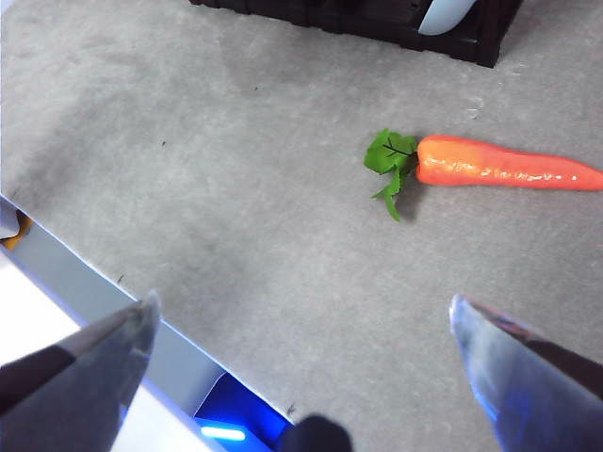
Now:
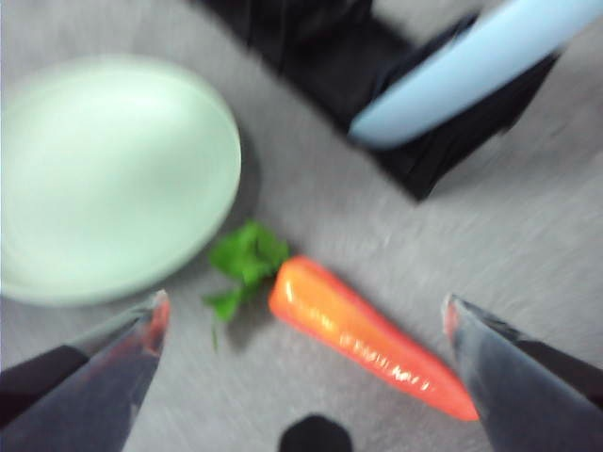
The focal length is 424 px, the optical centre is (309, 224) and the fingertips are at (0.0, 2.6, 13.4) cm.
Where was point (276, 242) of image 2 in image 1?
[403, 137]
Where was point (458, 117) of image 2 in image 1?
out of view
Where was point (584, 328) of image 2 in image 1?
out of view
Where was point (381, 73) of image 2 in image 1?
out of view
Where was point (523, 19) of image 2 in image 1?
out of view
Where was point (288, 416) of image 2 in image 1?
[469, 243]
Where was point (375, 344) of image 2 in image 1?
[509, 165]
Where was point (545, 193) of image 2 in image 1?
[590, 14]
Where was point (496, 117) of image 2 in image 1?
out of view
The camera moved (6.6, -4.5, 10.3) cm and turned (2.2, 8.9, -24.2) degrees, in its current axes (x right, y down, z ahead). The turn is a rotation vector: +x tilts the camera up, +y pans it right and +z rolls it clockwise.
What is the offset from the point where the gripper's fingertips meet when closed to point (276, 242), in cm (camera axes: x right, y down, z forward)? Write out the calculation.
Match in image 1: (403, 137)
Lens distortion: small
Corrected for the turn = (403, 137) rotated by (-2.2, -8.9, 24.2) degrees = (360, 187)
Shift in x = 360 - 276 = 84 px
Pixels from centre = 360 - 309 = 51 px
Depth = (focal length * move right - pixels from centre * move ahead) / shift = (424 * 6.6 - 51 * 10.3) / 84 = (2798.4 - 525.3) / 84 = 2273.1 / 84 = 27.1 cm
Right of the camera = (x - centre x) * depth / focal length = (276 - 309) * 27.1 / 424 = -2.1 cm
Down from the camera = (y - centre y) * depth / focal length = (242 - 224) * 27.1 / 424 = 1.2 cm
From the fingertips = (right, down, depth) - fingertips = (-2.1, 1.2, 27.1) - (0.0, 2.6, 13.4) = (-2.1, -1.4, 13.7) cm
If I closed now, would that point be between the fingertips? no
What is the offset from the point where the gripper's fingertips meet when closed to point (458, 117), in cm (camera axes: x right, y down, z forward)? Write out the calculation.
Match in image 1: out of view, so can't triangulate
Depth by eye ~ 25.1 cm
Right of the camera = (x - centre x) * depth / focal length = (458 - 309) * 25.1 / 424 = 8.8 cm
Down from the camera = (y - centre y) * depth / focal length = (117 - 224) * 25.1 / 424 = -6.3 cm
From the fingertips = (right, down, depth) - fingertips = (8.8, -6.3, 25.1) - (0.0, 2.6, 13.4) = (8.8, -8.9, 11.7) cm
If I closed now, would that point be between the fingertips? no
